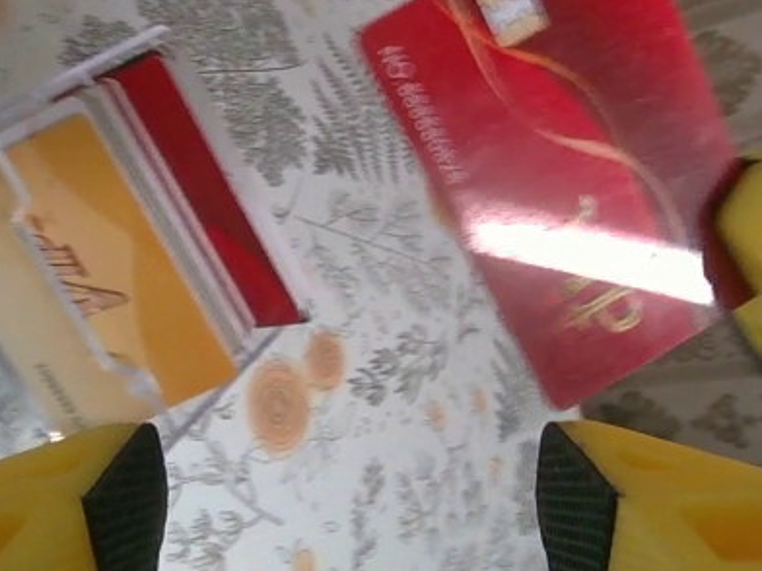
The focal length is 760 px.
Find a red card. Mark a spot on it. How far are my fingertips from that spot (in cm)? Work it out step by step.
Where the fingertips would meet: pixel (351, 456), depth ≈ 9.4 cm
Red card: pixel (545, 82), depth ≈ 13.2 cm
Ahead = object depth − fingertip depth = 13.2 − 9.4 = 3.8 cm
Right of the fingertips ≈ 3.5 cm
Down from the fingertips ≈ -5.1 cm
Distance = √(ahead² + right² + down²) = √(3.8² + 3.5² + (-5.1)²) = 7.3 cm
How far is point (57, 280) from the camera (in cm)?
20.3
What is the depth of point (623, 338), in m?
0.145
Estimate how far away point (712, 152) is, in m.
0.139
